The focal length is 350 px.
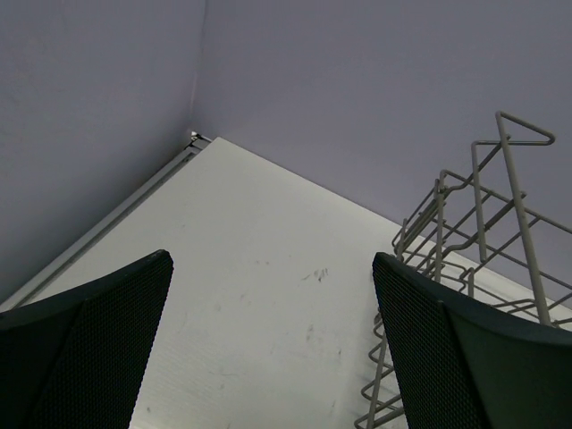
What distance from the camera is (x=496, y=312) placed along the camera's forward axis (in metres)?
0.084

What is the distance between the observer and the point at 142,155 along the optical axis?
1.583 ft

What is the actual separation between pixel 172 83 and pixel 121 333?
442mm

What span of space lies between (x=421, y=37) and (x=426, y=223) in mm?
220

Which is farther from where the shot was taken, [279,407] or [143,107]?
[143,107]

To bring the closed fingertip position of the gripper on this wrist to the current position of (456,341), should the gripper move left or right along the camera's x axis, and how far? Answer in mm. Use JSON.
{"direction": "right", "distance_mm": 44}

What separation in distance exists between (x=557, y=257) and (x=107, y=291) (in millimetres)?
611

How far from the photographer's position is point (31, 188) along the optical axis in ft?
1.078

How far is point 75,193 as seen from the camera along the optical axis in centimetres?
38.8

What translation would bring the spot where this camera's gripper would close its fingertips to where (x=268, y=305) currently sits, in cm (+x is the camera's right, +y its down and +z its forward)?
(-1.3, 8.3, 25.0)

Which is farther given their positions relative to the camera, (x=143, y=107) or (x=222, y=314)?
(x=143, y=107)

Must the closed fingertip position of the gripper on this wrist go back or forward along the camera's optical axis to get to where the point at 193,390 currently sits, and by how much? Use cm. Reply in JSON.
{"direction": "forward", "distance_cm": 16.7}

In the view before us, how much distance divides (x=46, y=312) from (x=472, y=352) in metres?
0.094

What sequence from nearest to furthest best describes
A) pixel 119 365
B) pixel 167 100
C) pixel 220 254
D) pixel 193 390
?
pixel 119 365 < pixel 193 390 < pixel 220 254 < pixel 167 100

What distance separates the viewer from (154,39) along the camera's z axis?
0.399 metres

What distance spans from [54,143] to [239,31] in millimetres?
281

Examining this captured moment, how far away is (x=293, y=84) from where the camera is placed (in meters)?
0.493

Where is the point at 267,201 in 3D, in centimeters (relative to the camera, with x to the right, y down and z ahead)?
(-2.5, -2.3, 51.7)

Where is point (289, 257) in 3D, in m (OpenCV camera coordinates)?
(0.006, 0.053, 0.456)

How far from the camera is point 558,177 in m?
0.443

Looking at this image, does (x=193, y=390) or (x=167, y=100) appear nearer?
(x=193, y=390)

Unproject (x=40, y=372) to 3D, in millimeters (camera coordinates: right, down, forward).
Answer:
(-50, 32, 71)

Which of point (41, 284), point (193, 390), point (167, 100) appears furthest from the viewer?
point (167, 100)

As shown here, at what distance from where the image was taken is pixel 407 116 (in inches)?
18.28

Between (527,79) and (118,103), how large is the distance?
18.27 inches

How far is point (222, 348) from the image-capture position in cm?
35.0

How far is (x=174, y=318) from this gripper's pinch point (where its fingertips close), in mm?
249
